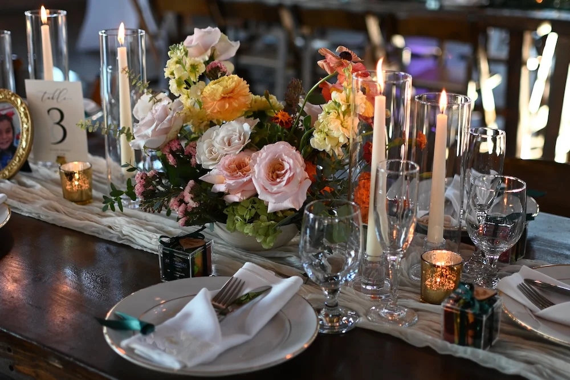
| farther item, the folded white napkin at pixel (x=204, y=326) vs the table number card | the table number card |
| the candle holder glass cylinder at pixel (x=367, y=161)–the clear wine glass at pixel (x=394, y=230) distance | 0.6 ft |
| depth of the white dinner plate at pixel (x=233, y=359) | 3.9 ft |
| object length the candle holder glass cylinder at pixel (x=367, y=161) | 1.0 ft |
